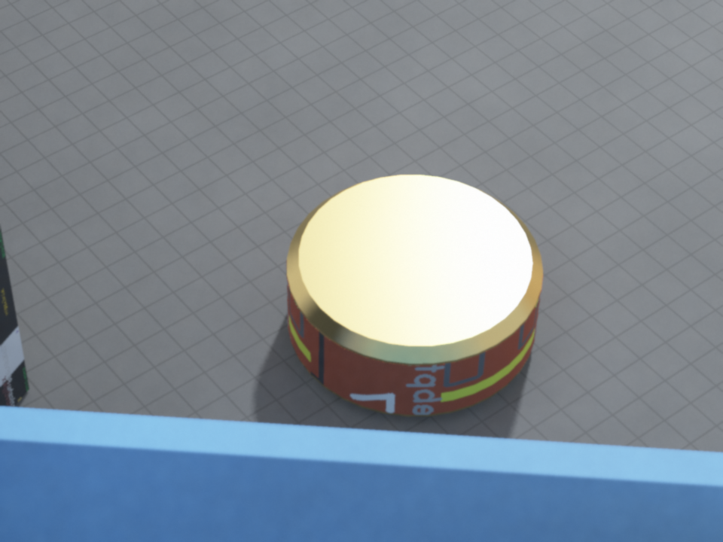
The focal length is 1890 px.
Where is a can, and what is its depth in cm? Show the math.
Pixel: (413, 295)
Opposite edges: (287, 295), (540, 295)
Span in the image = 540 - 287 = 253 px
Real span ≈ 8.3 cm
Depth = focal length · real span / span in the image = 1890 · 8.3 / 253 = 62.0 cm
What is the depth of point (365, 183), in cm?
64.7
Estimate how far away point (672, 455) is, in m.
0.40
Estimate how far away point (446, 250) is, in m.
0.63
